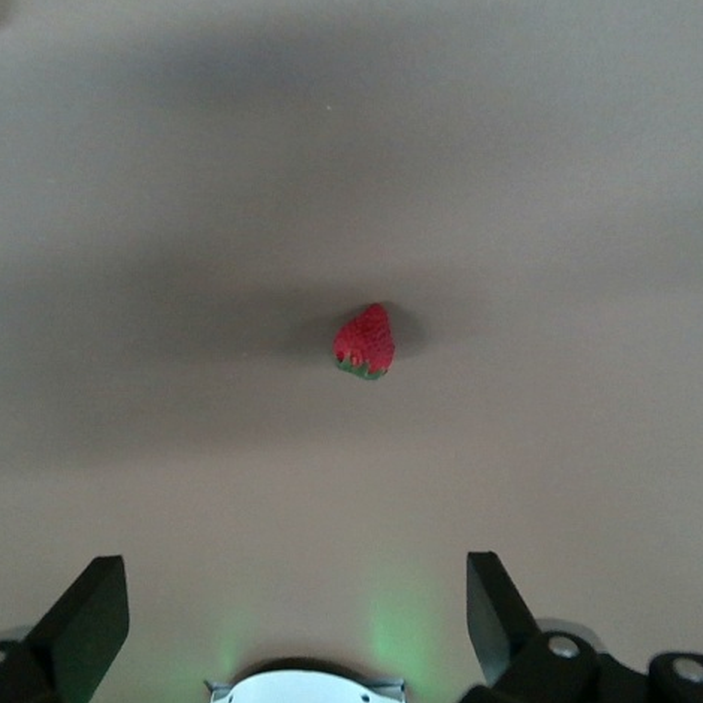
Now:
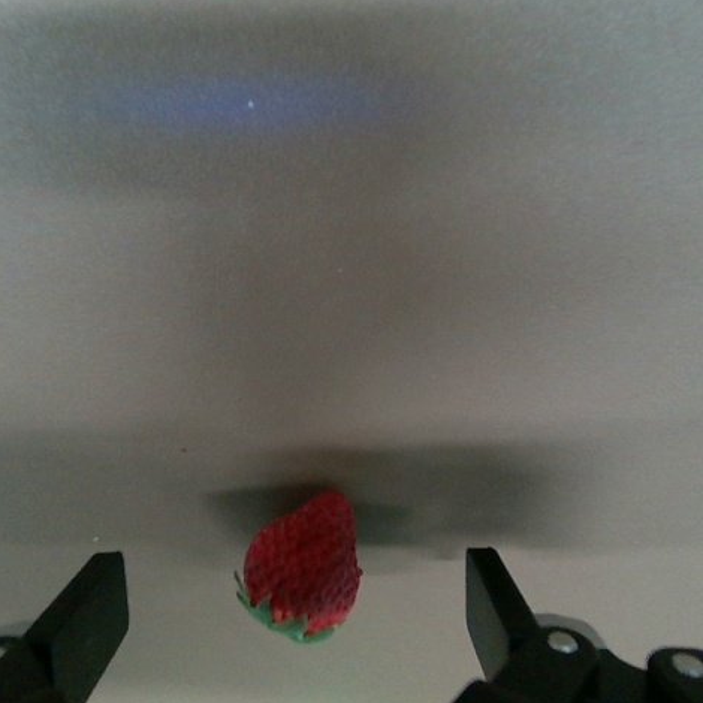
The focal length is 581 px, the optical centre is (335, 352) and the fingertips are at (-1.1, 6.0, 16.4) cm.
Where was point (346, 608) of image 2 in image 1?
[389, 359]
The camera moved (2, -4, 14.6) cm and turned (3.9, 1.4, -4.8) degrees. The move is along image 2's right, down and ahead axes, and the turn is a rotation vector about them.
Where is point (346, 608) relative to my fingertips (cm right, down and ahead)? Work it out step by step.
In image 1: (389, 359)
Lens distortion: small
Without the rotation = (389, 359) rotated by (-3.9, -1.4, 4.8) degrees = (372, 402)
Disparity in y = 402 − 608 = -206 px
Pixels from centre = 402 − 352 = 50 px
Depth = (focal length × move down − pixels from centre × move ahead) ÷ disparity = (581 × (-4) − 50 × 14.6) ÷ (-206) = (-2324 − 730) ÷ (-206) = -3054 ÷ (-206) = 14.8 cm
Right of the camera = (x − centre x) × depth ÷ focal length = (346 − 335) × 14.8 ÷ 581 = 0.3 cm
Down from the camera = (y − centre y) × depth ÷ focal length = (608 − 352) × 14.8 ÷ 581 = 6.5 cm
Offset = (right, down, depth) − fingertips = (0.3, 6.5, 14.8) − (-1.1, 6.0, 16.4) = (1.4, 0.5, -1.6) cm
Between the fingers? yes
